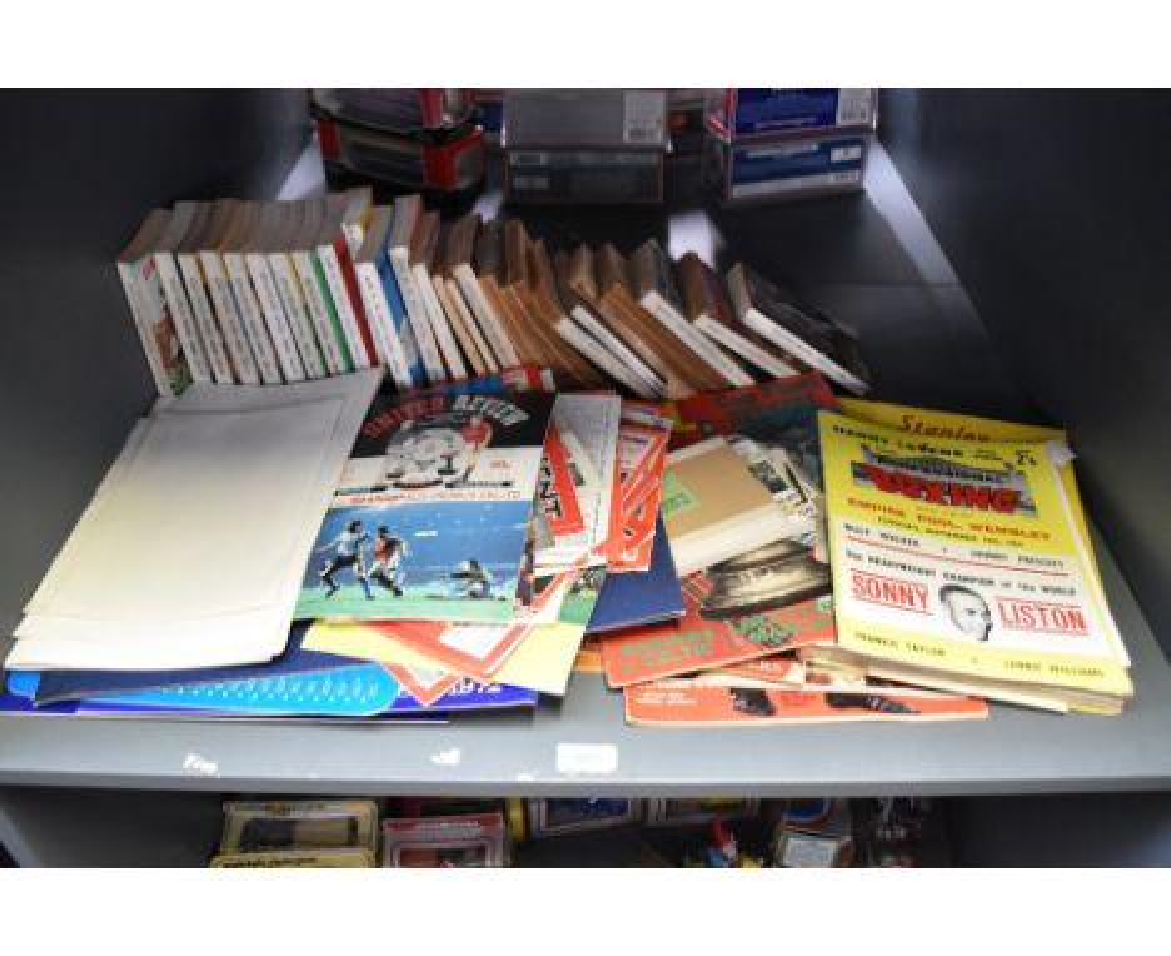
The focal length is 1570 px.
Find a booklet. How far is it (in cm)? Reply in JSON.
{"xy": [431, 511], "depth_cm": 126.5}
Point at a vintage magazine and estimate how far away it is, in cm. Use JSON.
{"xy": [786, 706], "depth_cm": 117.8}
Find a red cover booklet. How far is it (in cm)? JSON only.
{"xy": [711, 641], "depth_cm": 120.7}
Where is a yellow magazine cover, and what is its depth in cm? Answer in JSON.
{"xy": [964, 559], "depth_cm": 123.7}
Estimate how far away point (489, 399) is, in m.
1.381
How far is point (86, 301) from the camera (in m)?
1.285
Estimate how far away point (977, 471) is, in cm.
132.5
